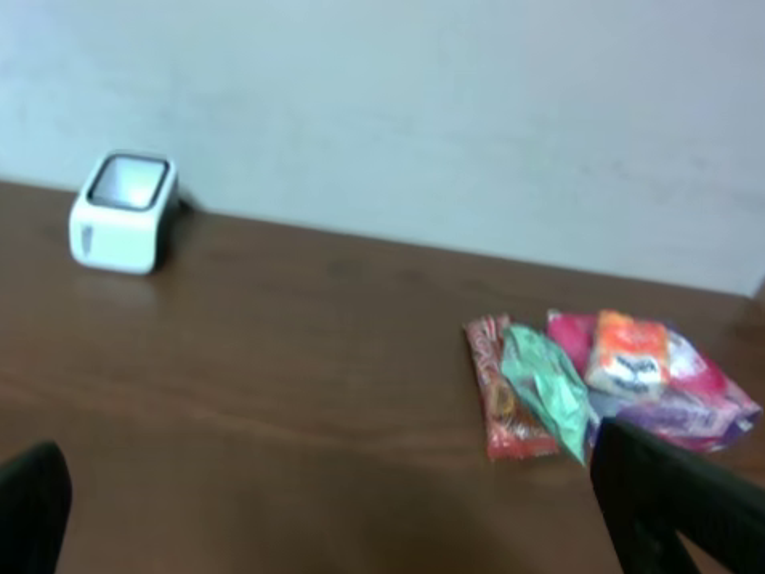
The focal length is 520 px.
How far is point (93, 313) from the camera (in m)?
0.483
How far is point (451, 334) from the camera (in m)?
0.528
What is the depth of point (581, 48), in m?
0.540
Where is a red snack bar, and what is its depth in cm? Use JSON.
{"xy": [522, 440], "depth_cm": 39.9}
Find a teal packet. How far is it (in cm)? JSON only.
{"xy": [542, 377], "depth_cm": 41.5}
